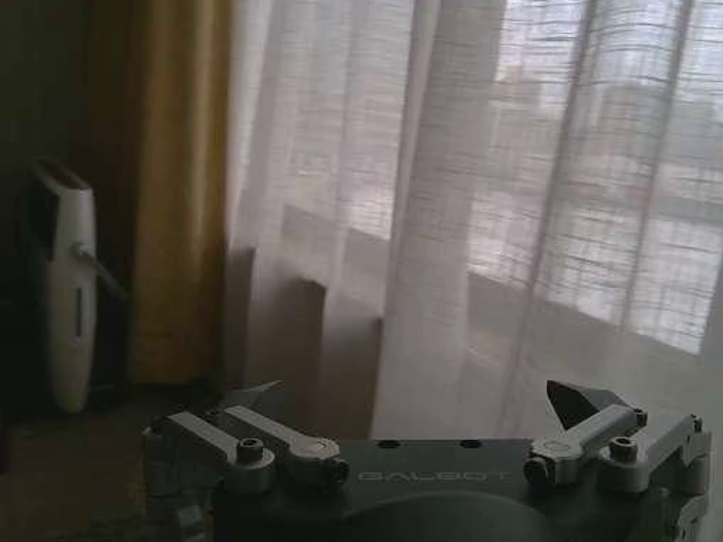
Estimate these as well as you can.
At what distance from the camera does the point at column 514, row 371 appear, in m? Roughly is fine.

The camera is 0.60 metres from the point at column 514, row 371.

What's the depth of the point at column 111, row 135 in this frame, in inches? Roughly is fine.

Depth: 64 inches.

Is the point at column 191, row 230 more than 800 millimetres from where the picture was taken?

Yes

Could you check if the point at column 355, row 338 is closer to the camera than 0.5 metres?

No

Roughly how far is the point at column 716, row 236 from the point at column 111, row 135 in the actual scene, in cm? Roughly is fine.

About 158 centimetres apart.

